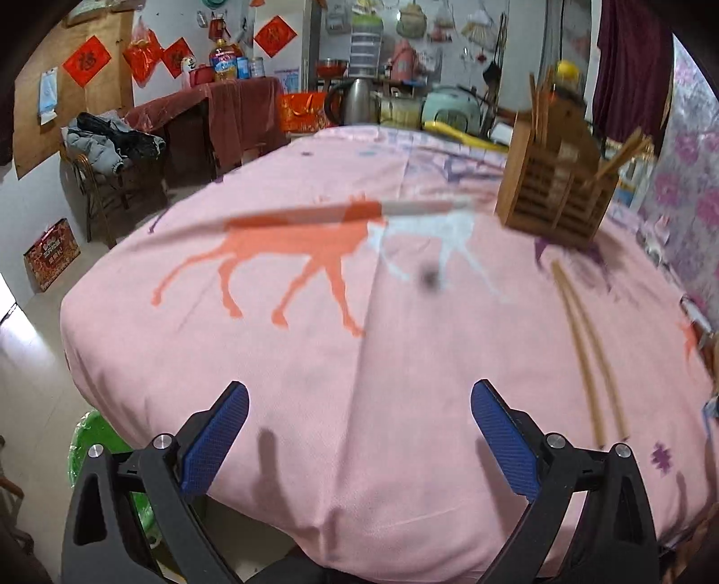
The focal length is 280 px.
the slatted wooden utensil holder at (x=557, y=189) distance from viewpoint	251 millimeters
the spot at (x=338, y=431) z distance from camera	129 millimeters
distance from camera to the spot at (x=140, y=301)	176 millimeters
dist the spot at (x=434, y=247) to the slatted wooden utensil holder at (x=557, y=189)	191 millimeters
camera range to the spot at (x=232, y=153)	1446 millimeters
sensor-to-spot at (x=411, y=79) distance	1565 millimeters
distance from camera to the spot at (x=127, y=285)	187 millimeters
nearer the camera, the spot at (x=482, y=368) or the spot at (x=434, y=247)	the spot at (x=482, y=368)
